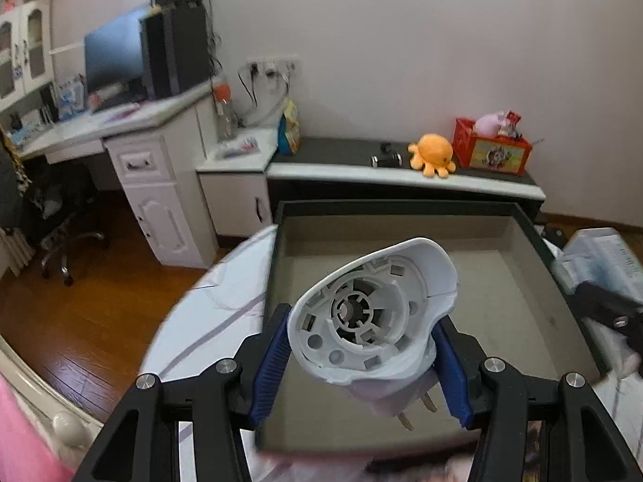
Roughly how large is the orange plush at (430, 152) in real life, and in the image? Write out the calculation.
Physical span ≈ 15.8 cm
Opposite edges: (428, 133), (434, 173)
Apparent span = √((434 - 428)² + (173 - 133)²) = 40 px
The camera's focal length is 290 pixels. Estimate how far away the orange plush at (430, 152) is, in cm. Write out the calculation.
Depth = focal length · physical span / apparent span = 290 · 15.8 / 40 = 114.5 cm
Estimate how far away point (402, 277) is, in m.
0.102
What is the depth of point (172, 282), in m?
1.102
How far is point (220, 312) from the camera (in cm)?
24.9
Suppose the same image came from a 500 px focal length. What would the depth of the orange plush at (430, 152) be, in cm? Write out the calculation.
Depth = focal length · physical span / apparent span = 500 · 15.8 / 40 = 197.5 cm
